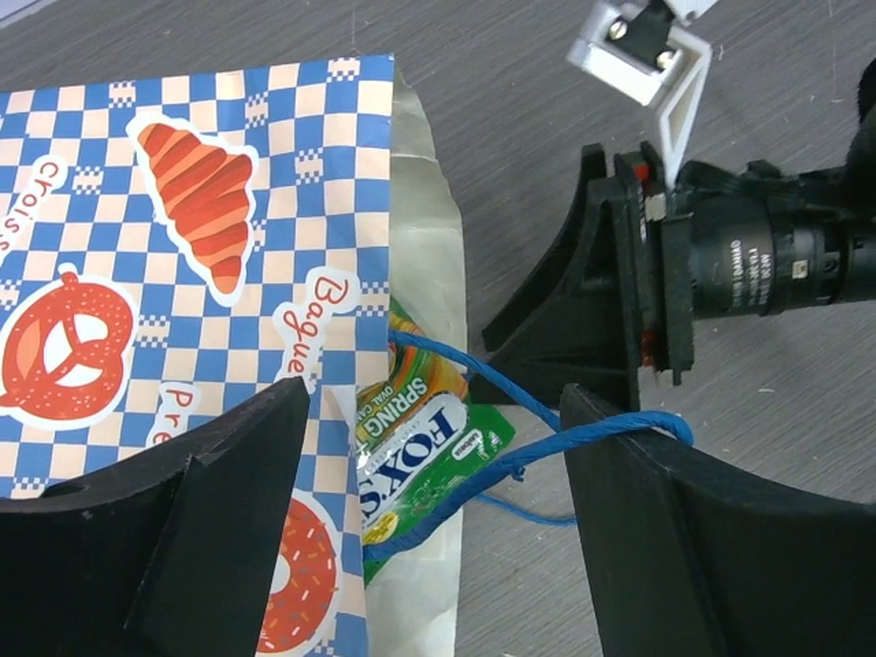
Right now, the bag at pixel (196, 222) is 10.6 cm from the gripper tips.
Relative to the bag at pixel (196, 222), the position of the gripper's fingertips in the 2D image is lower.
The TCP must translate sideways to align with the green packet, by 0.7 cm left.
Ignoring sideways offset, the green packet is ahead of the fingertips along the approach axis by 6.9 cm.
